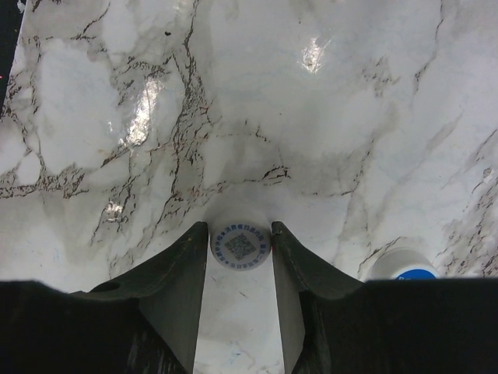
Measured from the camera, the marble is 5.4 in away.
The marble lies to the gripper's right.
